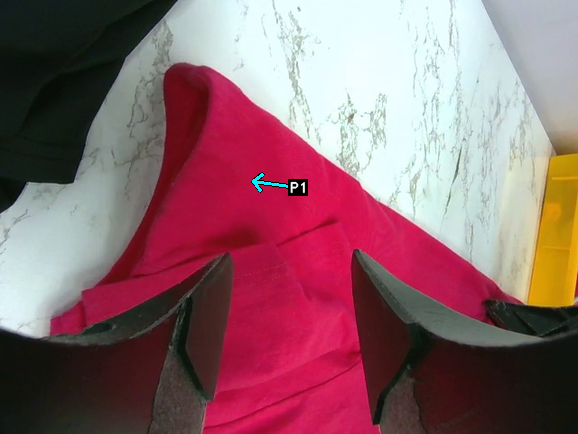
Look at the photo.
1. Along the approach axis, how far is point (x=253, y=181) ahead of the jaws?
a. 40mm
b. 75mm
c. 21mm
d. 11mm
b
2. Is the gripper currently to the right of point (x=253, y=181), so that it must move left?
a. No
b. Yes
b
